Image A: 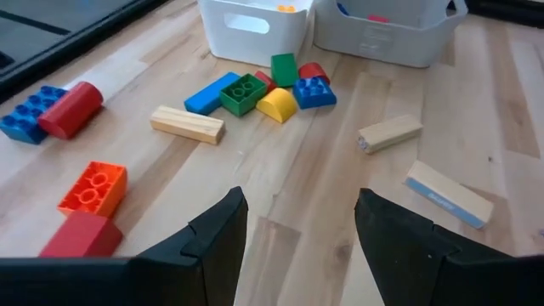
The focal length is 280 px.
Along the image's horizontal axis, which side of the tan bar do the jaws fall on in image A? right
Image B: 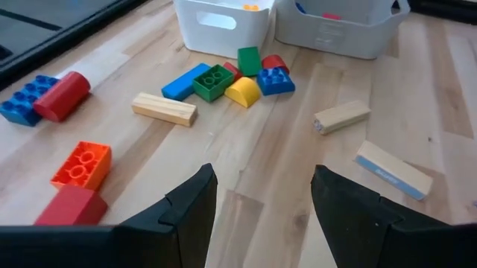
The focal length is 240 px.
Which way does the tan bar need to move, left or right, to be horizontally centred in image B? right
